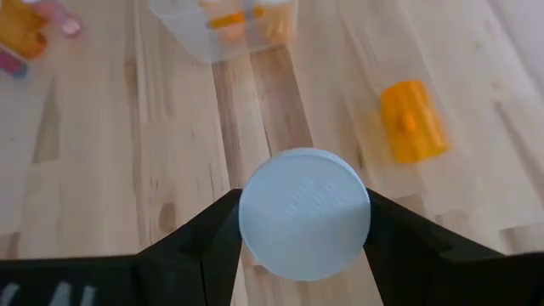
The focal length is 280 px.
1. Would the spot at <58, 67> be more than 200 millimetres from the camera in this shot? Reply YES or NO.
YES
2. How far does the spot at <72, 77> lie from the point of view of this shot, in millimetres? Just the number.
327
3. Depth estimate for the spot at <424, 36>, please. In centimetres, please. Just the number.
29.4
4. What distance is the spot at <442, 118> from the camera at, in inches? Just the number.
10.5
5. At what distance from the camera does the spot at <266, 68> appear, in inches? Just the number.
11.9
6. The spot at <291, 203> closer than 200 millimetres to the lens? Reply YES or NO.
YES
